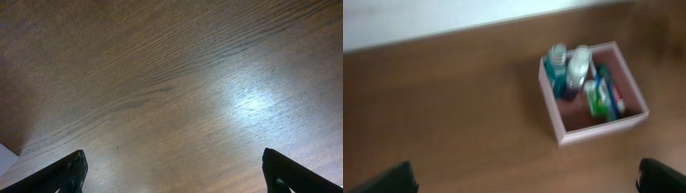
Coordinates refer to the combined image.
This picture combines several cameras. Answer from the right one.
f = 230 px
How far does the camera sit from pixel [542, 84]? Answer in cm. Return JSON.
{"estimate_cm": 58.1}

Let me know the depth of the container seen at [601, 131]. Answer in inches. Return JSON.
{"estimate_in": 20.7}

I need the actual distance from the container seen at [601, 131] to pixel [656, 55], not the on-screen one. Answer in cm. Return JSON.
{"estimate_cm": 31.0}

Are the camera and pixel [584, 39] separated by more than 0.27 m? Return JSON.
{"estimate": true}

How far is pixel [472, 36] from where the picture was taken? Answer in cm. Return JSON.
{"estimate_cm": 69.8}

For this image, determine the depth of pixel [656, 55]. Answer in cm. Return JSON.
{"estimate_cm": 64.0}

